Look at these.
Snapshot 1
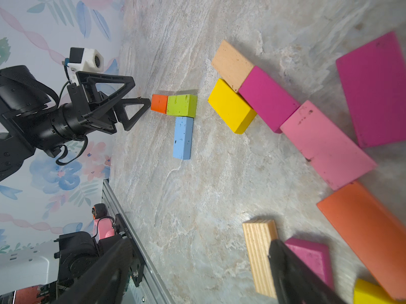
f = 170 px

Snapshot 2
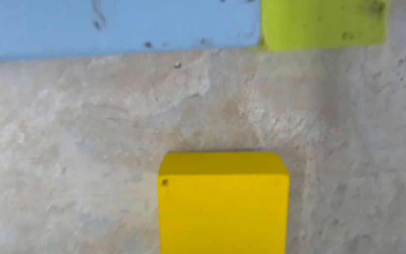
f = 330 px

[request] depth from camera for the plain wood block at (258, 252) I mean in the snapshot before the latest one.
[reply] 165 mm, roughly.
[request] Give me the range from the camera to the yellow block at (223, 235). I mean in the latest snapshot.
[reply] It's roughly 78 mm from the lens.
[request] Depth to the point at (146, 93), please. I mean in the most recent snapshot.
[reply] Around 85 mm.
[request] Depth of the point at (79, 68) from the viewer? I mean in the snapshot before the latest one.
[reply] Its depth is about 302 mm.
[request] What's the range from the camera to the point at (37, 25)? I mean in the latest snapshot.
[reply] Close to 65 mm.
